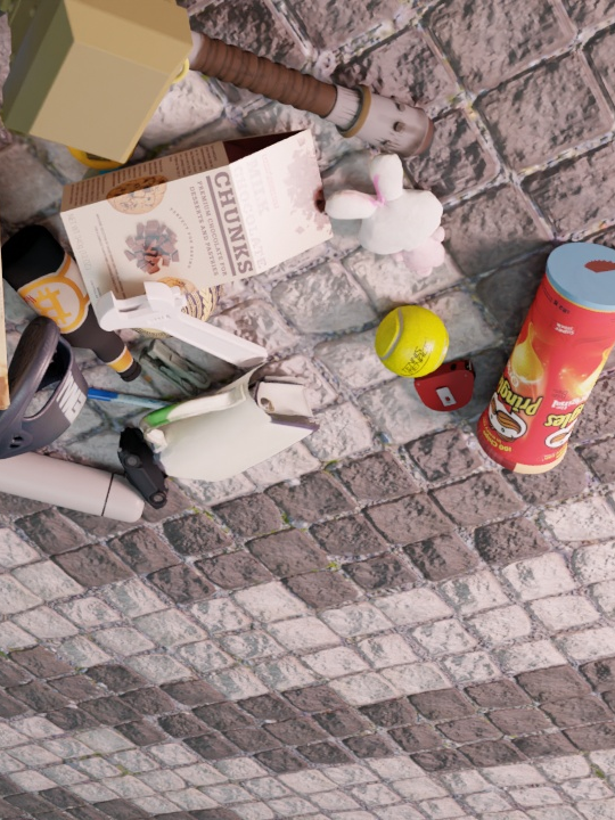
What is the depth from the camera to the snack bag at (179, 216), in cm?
86.0
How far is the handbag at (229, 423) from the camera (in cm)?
103.2
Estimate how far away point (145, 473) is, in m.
1.151
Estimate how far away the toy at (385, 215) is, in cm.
87.6
